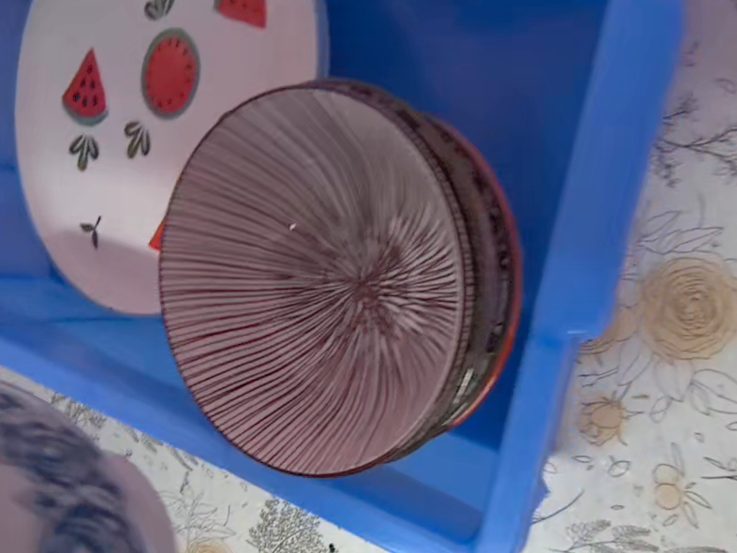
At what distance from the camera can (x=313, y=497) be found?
0.207m

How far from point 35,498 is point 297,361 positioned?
0.415 feet

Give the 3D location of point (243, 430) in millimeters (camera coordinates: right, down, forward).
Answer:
(-41, 50, 217)

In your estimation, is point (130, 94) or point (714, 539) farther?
point (130, 94)

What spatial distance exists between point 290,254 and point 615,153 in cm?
12.4

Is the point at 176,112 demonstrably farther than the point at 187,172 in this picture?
Yes

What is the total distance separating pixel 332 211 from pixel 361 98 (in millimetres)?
56

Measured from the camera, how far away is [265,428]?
0.720 feet

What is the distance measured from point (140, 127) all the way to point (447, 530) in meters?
0.255

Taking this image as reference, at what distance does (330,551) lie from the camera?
32.1 centimetres

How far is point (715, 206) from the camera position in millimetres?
238

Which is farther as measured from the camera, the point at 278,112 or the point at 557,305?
the point at 278,112

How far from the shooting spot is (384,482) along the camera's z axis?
213 millimetres

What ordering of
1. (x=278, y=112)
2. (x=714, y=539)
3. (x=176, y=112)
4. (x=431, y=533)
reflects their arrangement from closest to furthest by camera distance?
(x=431, y=533) → (x=278, y=112) → (x=714, y=539) → (x=176, y=112)

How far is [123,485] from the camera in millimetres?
138

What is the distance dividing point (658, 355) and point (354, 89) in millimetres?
156

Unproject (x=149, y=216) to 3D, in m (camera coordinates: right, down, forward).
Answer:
(-0.109, -0.026, 0.341)

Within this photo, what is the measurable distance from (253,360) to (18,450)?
11.6 cm

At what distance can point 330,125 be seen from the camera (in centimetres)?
20.7

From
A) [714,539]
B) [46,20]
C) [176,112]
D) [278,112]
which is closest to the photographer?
[278,112]

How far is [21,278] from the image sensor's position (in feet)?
1.347

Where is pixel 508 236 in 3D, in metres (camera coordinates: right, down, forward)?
(0.047, -0.011, 0.204)

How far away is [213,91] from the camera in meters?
0.321
